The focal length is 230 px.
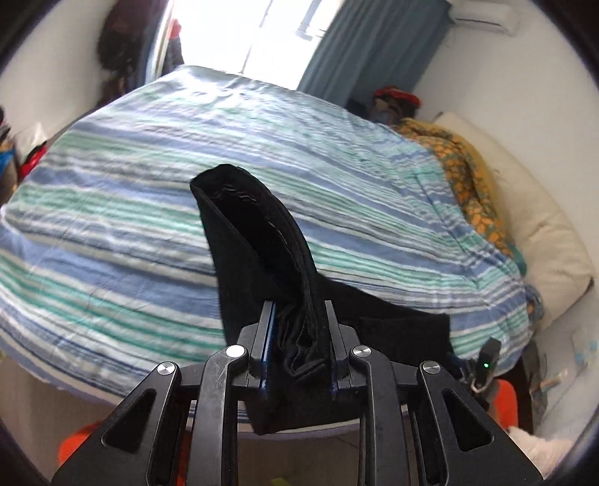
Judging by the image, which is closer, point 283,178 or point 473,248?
point 283,178

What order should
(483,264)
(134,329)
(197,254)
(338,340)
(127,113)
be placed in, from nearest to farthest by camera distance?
(338,340) → (134,329) → (197,254) → (127,113) → (483,264)

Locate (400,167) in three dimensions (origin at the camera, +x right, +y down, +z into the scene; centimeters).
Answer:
(53.1, -42.8, 106.6)

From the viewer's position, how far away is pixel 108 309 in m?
0.230

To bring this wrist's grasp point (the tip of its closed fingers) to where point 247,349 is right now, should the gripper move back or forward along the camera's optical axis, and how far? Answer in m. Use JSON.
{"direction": "back", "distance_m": 0.047}

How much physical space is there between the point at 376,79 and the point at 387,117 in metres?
0.454

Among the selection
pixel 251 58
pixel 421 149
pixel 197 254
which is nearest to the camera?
pixel 197 254

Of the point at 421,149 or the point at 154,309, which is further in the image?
the point at 421,149

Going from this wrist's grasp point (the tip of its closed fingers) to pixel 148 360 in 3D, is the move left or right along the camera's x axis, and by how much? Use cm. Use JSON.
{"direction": "left", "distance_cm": 18.2}

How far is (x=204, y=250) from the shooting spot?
0.363m

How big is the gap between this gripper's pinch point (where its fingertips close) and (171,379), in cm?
8.1

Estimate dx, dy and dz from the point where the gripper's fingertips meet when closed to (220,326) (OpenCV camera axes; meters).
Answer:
(-0.104, 0.069, 0.163)

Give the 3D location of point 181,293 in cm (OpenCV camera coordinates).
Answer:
(-16.5, 6.2, 30.0)

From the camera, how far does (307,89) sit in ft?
6.115

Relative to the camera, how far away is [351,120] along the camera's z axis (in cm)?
138.4

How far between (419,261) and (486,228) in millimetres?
482

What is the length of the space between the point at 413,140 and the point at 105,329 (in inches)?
66.61

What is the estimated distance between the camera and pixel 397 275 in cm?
52.4

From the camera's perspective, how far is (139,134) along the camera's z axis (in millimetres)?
497

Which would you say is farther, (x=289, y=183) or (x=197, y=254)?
(x=289, y=183)

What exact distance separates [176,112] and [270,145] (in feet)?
1.265

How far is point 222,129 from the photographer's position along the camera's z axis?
0.671 metres

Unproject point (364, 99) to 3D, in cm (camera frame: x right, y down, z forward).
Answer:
(70.9, -159.9, 201.7)

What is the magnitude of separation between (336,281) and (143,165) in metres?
0.503

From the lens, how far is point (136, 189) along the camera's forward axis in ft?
1.270

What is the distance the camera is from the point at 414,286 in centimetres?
52.1

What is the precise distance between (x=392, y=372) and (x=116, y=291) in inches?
13.50
